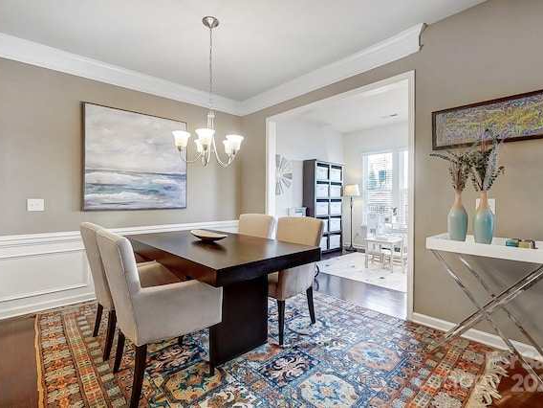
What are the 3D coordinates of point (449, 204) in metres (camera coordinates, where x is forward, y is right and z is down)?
(2.39, 1.56, 0.00)

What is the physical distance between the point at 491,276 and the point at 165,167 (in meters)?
3.74

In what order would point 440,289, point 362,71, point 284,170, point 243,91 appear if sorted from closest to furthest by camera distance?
point 440,289 → point 362,71 → point 243,91 → point 284,170

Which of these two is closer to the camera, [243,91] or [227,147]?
[227,147]

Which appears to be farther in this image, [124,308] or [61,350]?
[61,350]

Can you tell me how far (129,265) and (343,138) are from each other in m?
6.28

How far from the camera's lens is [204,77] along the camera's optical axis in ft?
12.0

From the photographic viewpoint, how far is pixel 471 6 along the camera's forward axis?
223 centimetres

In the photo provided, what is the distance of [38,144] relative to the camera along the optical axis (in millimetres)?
2981

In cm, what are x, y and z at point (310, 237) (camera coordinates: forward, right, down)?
(253, 36, 30)

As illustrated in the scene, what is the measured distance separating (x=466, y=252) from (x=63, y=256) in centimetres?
385

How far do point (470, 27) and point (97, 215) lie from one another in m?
4.19

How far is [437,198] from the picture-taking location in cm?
247

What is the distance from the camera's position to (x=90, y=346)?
7.33 feet

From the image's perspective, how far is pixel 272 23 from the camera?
252 cm

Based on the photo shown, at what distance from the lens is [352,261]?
5.18 metres

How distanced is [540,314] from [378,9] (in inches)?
105

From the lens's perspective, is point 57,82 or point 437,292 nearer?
point 437,292

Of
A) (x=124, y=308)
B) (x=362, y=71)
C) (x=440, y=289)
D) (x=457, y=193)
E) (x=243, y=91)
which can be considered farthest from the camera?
(x=243, y=91)

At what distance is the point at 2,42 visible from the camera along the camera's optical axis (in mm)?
2766

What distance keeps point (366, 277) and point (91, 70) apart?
451cm

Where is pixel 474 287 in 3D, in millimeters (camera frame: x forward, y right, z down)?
(2259, 1683, 692)

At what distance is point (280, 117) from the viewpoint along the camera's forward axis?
162 inches
